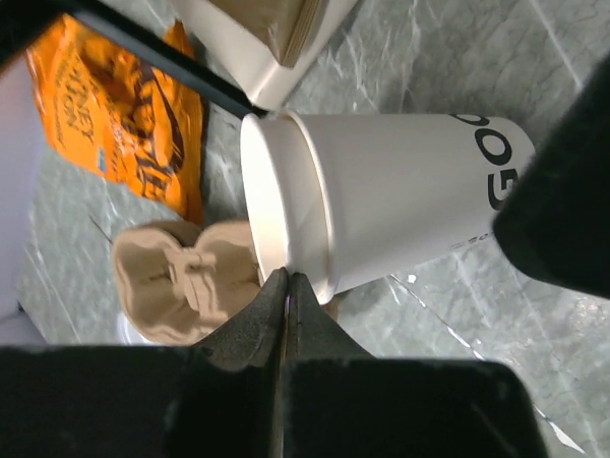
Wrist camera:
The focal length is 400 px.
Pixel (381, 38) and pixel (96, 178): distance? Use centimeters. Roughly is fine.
The distance is about 37 cm.

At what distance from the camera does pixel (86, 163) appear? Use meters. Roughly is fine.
Maybe 0.44 m.

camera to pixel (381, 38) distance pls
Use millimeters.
It's roughly 264 mm from the lens.

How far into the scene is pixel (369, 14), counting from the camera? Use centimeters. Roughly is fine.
Depth: 27 cm.

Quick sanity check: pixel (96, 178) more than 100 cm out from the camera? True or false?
false

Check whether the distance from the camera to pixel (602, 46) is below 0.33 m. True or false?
true

